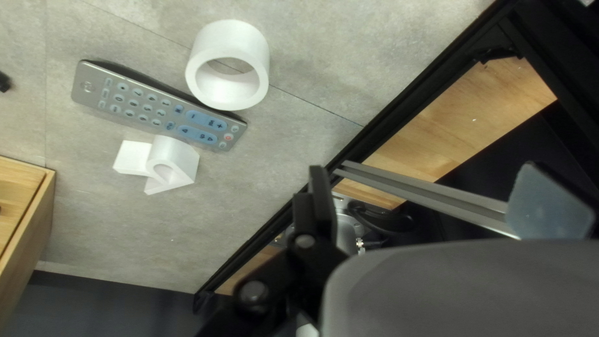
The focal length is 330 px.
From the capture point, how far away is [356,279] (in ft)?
0.259

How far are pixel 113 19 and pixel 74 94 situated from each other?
2.91 inches

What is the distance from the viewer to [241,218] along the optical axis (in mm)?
520

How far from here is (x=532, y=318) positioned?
6.8 centimetres

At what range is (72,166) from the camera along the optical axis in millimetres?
413

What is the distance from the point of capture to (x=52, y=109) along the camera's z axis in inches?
13.43

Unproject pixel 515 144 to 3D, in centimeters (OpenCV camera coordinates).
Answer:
(24.3, -3.4, 37.5)

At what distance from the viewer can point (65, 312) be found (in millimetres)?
745

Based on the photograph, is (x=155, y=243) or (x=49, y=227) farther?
(x=155, y=243)

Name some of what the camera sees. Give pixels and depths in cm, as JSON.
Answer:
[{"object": "tape roll", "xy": [228, 46], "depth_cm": 24.7}]

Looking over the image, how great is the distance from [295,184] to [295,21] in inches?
8.86

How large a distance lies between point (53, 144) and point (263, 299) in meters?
0.397

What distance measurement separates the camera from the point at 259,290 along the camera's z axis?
9.8 centimetres

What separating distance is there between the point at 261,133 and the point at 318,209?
26.5 cm

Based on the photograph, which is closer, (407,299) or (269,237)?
(407,299)

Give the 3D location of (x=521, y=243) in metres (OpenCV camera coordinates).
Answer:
(0.057, 0.018, 0.086)

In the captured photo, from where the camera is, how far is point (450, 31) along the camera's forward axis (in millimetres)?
284

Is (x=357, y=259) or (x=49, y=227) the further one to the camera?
(x=49, y=227)
